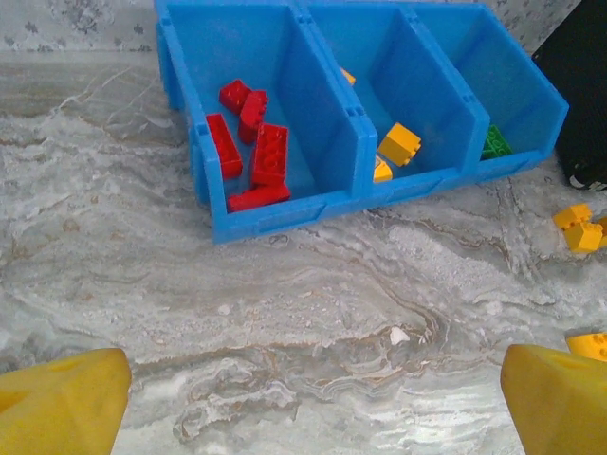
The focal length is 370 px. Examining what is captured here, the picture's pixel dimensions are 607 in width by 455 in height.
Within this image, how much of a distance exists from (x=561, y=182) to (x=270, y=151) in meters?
0.469

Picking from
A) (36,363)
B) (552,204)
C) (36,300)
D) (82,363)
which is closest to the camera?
(82,363)

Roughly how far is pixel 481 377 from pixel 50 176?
1.602 ft

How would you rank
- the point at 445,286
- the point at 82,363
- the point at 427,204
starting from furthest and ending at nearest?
the point at 427,204, the point at 445,286, the point at 82,363

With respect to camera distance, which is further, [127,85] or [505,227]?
[505,227]

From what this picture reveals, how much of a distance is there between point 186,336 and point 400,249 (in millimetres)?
252

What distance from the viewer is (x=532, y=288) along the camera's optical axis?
0.460m

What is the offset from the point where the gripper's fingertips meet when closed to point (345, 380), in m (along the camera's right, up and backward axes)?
(0.034, -0.110, -0.259)

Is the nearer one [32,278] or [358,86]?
[32,278]

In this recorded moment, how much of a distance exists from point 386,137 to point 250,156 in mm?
177

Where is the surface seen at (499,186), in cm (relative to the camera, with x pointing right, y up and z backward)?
(27.4, 6.0, -53.0)

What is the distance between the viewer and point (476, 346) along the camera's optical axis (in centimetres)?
40.3

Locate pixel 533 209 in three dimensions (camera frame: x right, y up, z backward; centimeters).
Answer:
(32.1, 2.6, -52.6)

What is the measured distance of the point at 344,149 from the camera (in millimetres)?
371

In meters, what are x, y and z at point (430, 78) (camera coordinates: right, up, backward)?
(0.148, 0.182, -0.450)

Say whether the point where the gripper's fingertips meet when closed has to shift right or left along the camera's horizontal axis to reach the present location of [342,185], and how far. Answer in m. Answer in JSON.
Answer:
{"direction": "right", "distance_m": 0.035}

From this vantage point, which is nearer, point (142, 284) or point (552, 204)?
point (142, 284)

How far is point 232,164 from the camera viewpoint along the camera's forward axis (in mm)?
384

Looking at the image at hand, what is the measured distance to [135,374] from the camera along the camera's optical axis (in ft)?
1.017

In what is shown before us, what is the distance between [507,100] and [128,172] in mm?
510

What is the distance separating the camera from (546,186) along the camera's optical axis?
55.6 centimetres

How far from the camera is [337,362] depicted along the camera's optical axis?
358 mm

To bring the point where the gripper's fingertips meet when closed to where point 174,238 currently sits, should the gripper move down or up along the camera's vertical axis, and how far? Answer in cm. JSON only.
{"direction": "up", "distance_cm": 2.5}

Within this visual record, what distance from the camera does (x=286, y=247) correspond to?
1.314 feet

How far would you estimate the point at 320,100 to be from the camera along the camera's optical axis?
394 mm

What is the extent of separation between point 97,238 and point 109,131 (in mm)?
132

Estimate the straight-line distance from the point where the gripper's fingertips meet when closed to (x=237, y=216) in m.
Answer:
0.261
